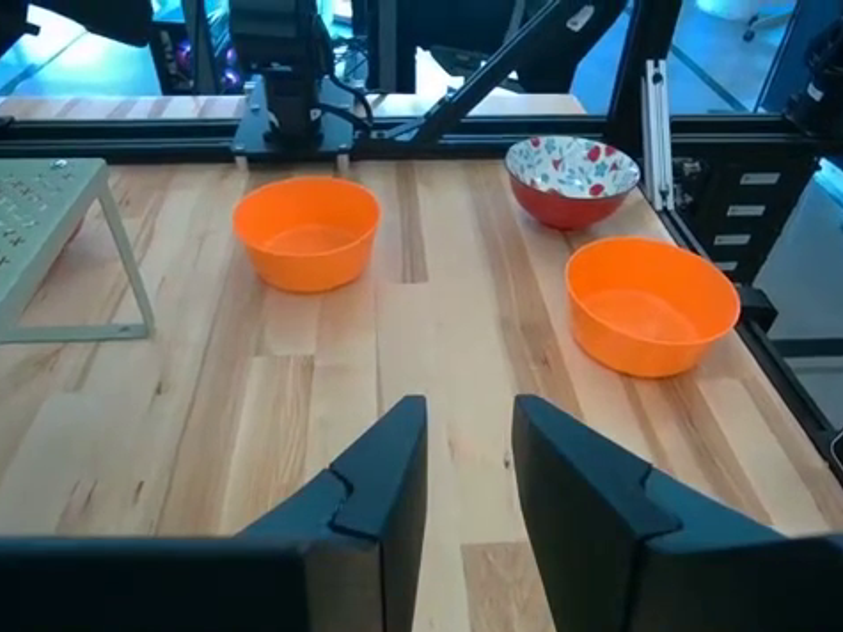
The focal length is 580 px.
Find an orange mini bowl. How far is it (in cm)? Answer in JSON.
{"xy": [655, 300], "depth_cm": 45.6}
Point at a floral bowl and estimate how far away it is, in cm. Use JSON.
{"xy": [572, 176], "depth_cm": 56.7}
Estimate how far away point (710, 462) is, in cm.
35.2
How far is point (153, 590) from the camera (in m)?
0.036
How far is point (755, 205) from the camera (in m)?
0.704
